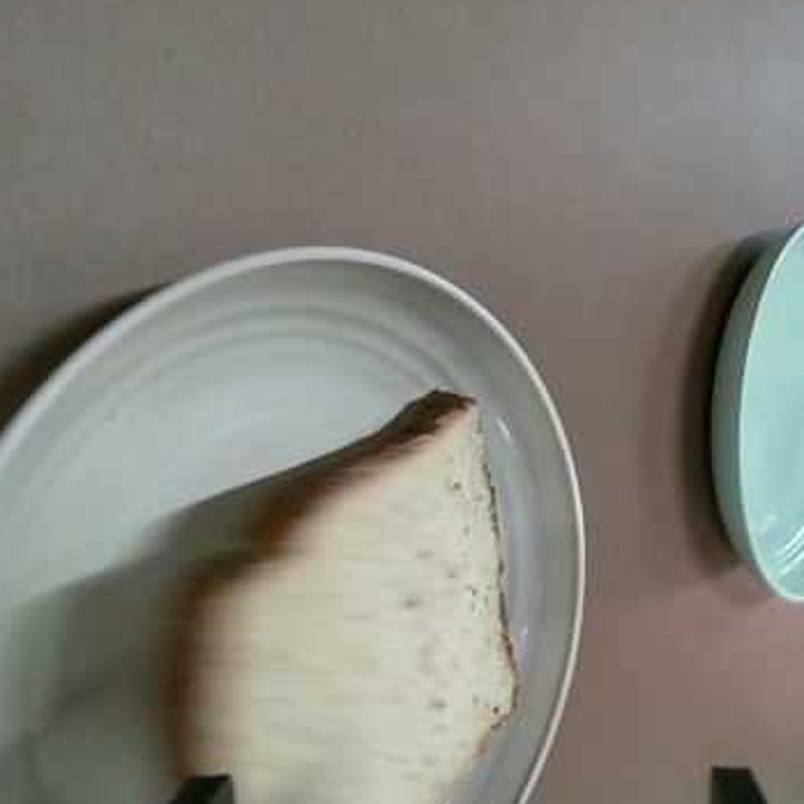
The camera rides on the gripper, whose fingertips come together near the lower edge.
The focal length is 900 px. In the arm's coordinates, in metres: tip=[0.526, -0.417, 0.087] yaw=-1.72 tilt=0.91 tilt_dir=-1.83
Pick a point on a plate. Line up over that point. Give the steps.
Plate: at (67, 494)
Spot straight below the gripper: (355, 743)
Offset right in the picture ≈ -0.028 m
Offset up in the picture ≈ 0.050 m
Picture right, in the arm's axes = (cos(yaw), sin(yaw)) = (cos(-1.72), sin(-1.72)) = (-0.149, -0.989)
Picture up, in the arm's axes = (-sin(yaw), cos(yaw)) = (0.989, -0.149)
Move = offset right · picture right + offset up · picture up = -0.028 · (-0.149, -0.989) + 0.050 · (0.989, -0.149) = (0.054, 0.020) m
Goal = tip + move = (0.526, -0.417) + (0.054, 0.020) = (0.580, -0.397) m
Length of the move = √(0.054² + 0.020²) = 0.058 m
Lined up already (within 0.02 m)? 0.058 ≥ 0.02, so no
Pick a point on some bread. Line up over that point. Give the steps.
Bread: at (353, 678)
Spot straight below the gripper: (355, 743)
Offset right in the picture ≈ 0.001 m
Offset up in the picture ≈ 0.012 m
Picture right, in the arm's axes = (cos(yaw), sin(yaw)) = (cos(-1.72), sin(-1.72)) = (-0.149, -0.989)
Picture up, in the arm's axes = (-sin(yaw), cos(yaw)) = (0.989, -0.149)
Move = offset right · picture right + offset up · picture up = 0.001 · (-0.149, -0.989) + 0.012 · (0.989, -0.149) = (0.012, -0.003) m
Goal = tip + move = (0.526, -0.417) + (0.012, -0.003) = (0.538, -0.420) m
Length of the move = √(0.012² + (-0.003)²) = 0.012 m
Lined up already (within 0.02 m)? 0.012 < 0.02, so yes
